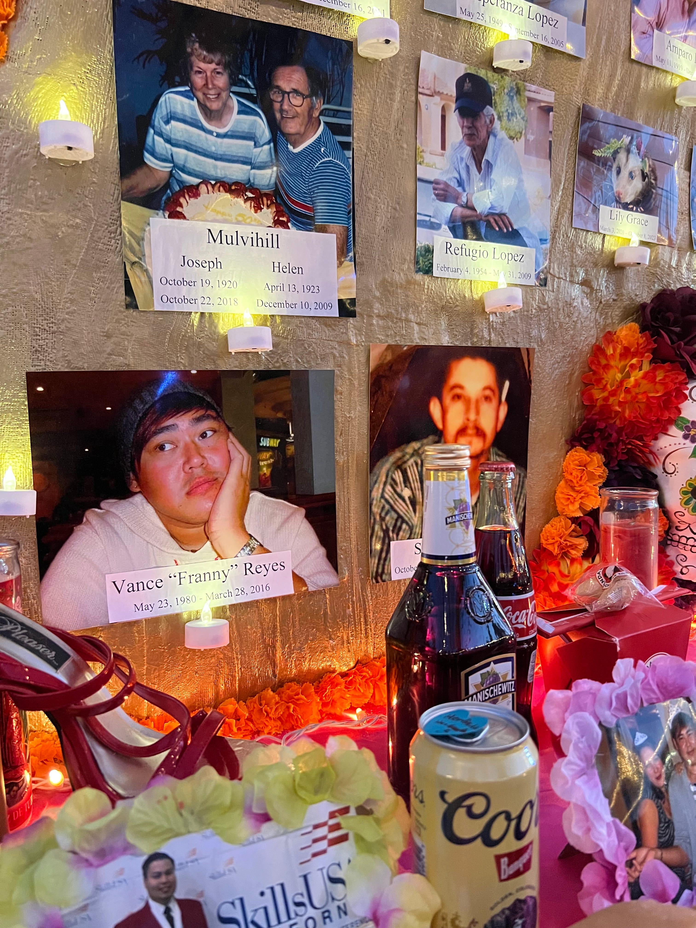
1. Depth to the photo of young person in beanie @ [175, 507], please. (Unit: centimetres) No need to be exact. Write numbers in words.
sixty-five centimetres
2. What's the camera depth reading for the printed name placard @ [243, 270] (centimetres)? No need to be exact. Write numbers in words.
sixty-five centimetres
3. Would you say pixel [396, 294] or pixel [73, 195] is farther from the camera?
pixel [396, 294]
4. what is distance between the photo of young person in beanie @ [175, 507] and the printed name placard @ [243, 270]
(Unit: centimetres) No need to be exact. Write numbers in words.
eighteen centimetres
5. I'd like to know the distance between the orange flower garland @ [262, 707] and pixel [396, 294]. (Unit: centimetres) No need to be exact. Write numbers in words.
thirty-five centimetres
